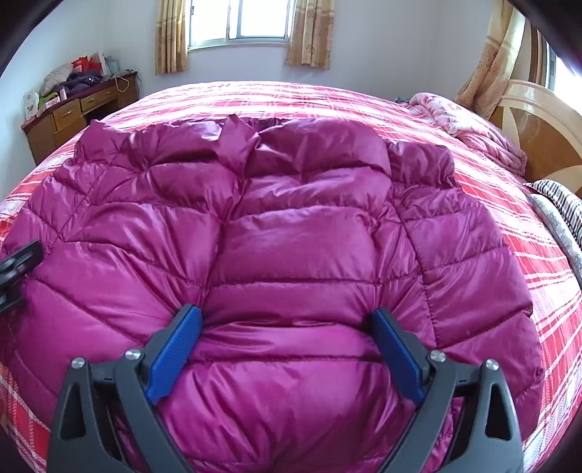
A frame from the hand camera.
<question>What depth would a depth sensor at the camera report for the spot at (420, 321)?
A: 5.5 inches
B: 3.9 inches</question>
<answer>B</answer>
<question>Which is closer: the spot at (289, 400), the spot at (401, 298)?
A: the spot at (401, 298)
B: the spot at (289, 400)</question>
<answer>B</answer>
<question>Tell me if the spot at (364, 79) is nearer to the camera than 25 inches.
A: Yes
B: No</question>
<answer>B</answer>
